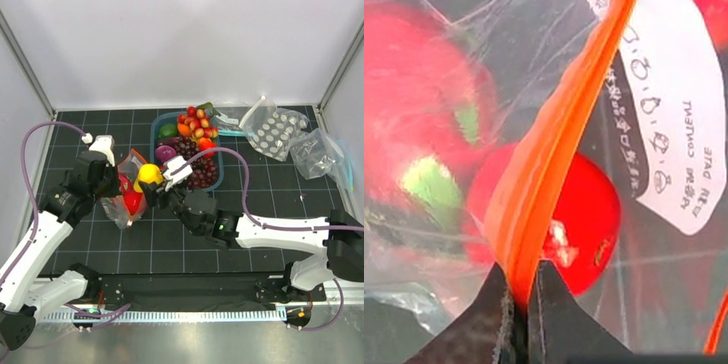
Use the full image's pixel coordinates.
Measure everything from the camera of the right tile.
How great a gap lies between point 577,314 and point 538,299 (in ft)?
0.038

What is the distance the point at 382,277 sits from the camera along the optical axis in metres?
0.333

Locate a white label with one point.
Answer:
[675, 135]

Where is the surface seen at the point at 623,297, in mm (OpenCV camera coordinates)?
(48, 72, 360)

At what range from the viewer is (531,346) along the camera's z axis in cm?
9.2

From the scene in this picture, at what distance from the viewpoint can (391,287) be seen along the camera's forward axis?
33.5cm

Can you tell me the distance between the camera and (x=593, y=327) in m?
0.098

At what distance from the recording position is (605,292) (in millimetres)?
359

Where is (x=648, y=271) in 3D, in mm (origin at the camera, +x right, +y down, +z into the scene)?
(64, 55, 362)

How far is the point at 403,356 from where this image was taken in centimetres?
34.3

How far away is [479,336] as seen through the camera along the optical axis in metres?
0.093

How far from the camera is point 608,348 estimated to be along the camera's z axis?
8.8 centimetres
